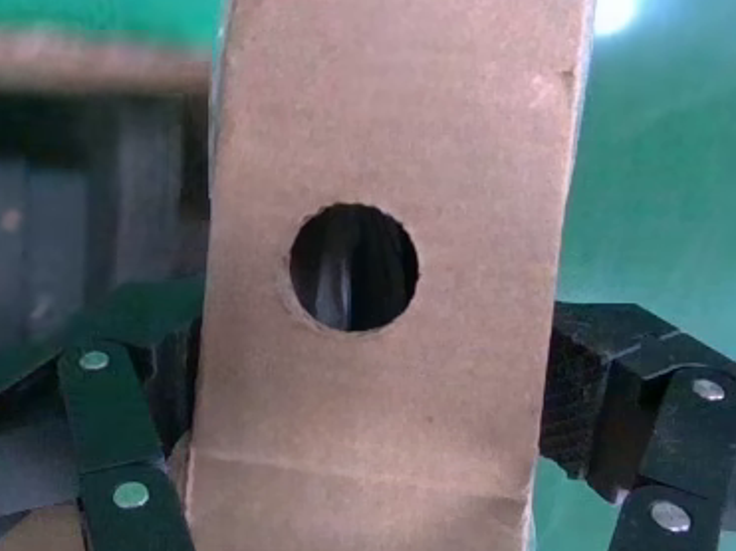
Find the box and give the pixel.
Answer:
(405, 143)

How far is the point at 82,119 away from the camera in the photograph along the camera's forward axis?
57.7 centimetres

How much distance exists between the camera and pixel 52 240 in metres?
0.59

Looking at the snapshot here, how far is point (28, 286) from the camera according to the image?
0.60 meters

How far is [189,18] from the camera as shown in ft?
1.92

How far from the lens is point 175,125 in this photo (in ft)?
1.74

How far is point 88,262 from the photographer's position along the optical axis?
59.6 cm
